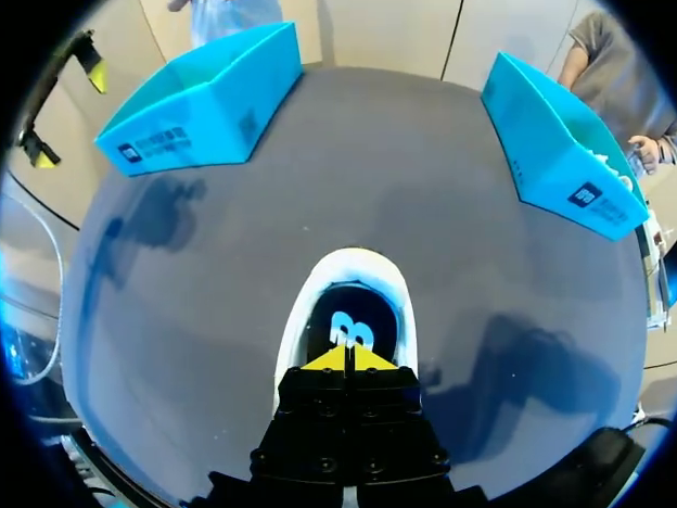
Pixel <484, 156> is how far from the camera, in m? 0.28m
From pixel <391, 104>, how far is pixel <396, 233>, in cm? 26cm
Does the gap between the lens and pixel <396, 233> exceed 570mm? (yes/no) No
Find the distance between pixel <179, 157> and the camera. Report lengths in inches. 11in
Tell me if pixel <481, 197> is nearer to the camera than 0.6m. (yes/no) Yes
